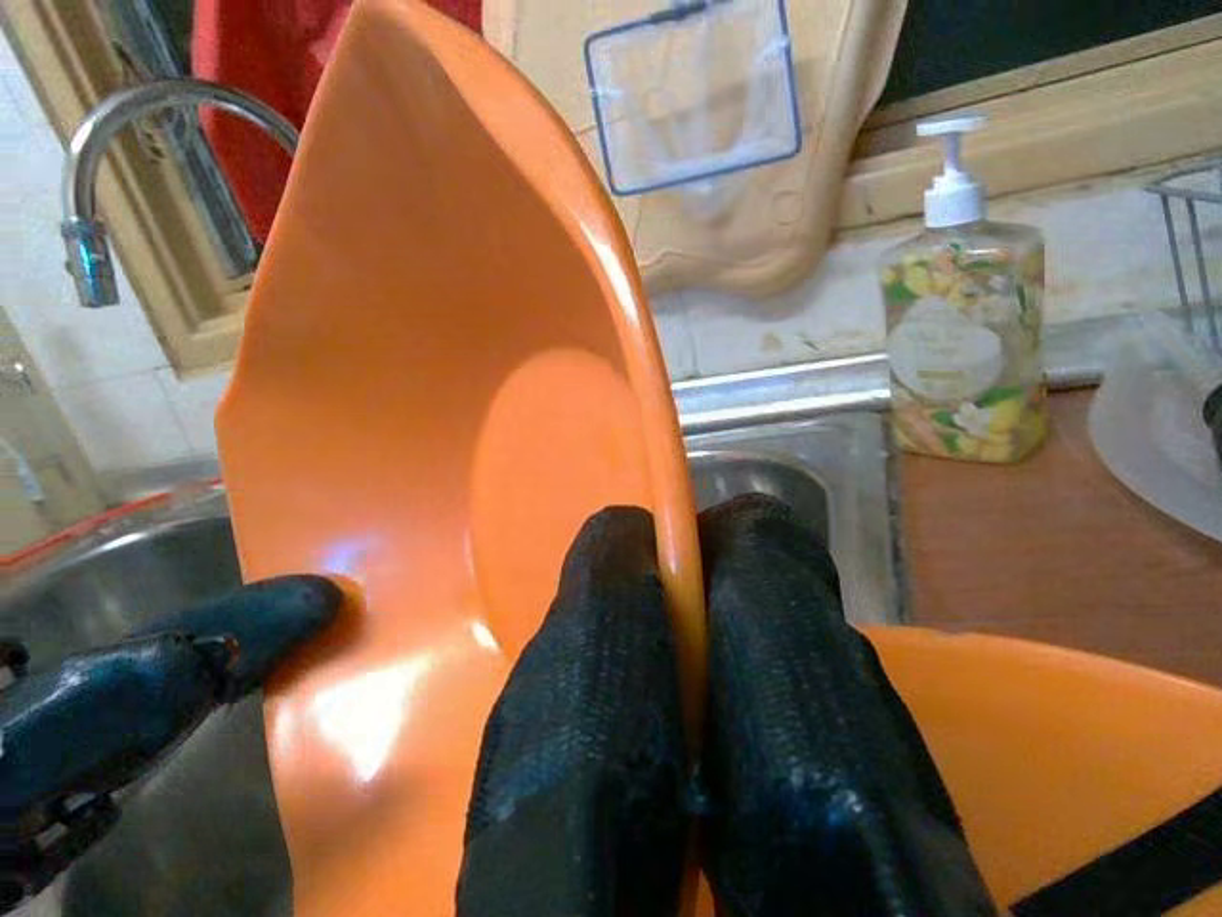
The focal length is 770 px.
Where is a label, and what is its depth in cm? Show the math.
Pixel: (948, 358)
Endpoints: (898, 326), (989, 385)
Span in the image = √((989 − 898)² + (385 − 326)²) = 108 px
Physical span ≈ 5.7 cm
Distance = focal length × physical span / span in the image = 770 × 5.7 / 108 = 40.6 cm
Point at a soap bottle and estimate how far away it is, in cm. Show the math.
Pixel: (965, 281)
Endpoints: (958, 117), (966, 459)
Span in the image = √((966 − 958)² + (459 − 117)²) = 342 px
Physical span ≈ 17.8 cm
Distance = focal length × physical span / span in the image = 770 × 17.8 / 342 = 40.1 cm
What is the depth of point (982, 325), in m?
0.39
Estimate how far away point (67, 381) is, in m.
0.83
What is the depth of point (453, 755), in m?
0.21
